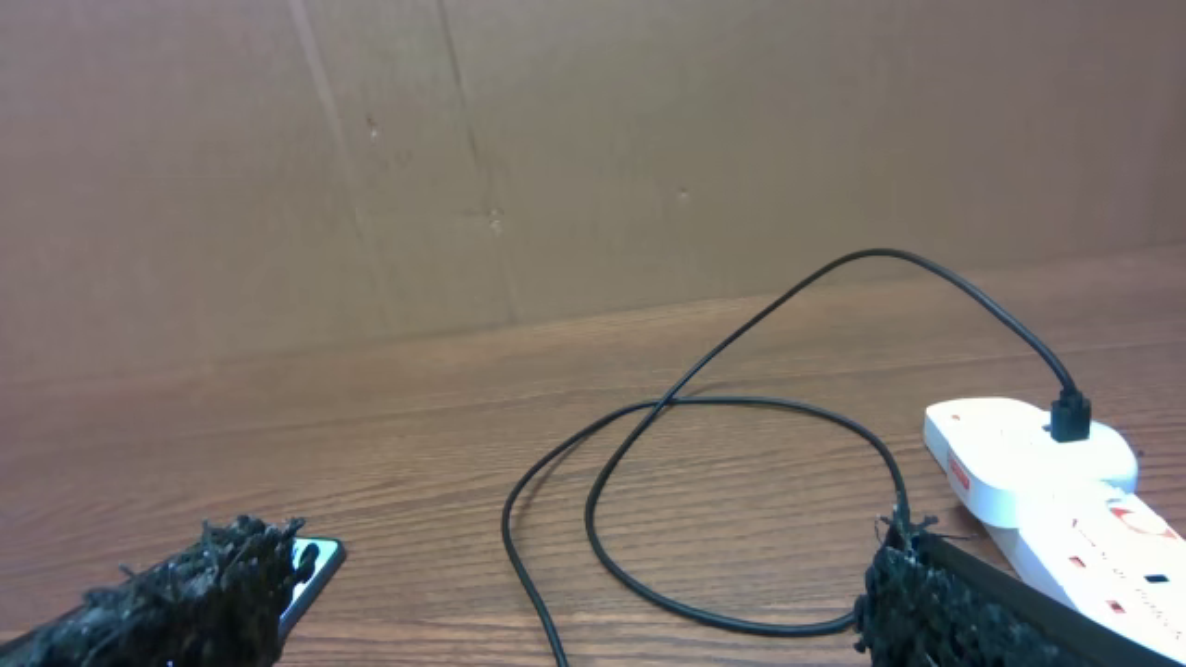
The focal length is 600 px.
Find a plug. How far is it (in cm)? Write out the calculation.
Position in the image: (1072, 406)
Edges: (1071, 390), (1071, 440)
Apparent span = 440 - 390 = 50 px
Real span ~ 2.4 cm
Depth = focal length * real span / apparent span = 600 * 2.4 / 50 = 28.8 cm
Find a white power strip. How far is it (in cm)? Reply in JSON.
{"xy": [1094, 549], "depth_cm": 25.9}
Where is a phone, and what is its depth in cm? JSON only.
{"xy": [323, 549], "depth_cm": 37.6}
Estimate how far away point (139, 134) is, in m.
0.623
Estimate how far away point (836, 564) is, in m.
0.308
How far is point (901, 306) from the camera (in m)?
0.543
